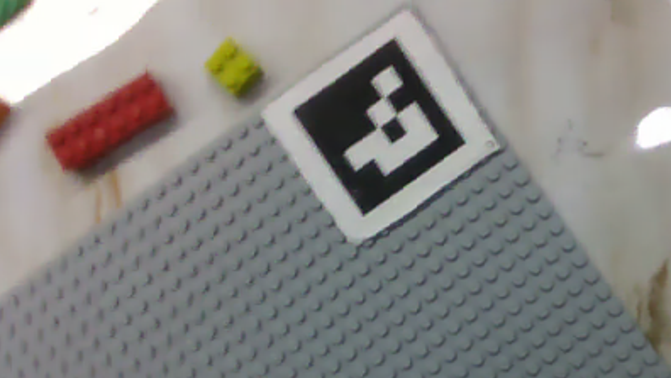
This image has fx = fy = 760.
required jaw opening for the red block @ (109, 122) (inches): 0.8
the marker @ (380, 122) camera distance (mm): 303
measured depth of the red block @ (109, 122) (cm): 30.2
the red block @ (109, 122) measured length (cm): 5.1
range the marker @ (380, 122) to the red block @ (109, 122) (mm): 106
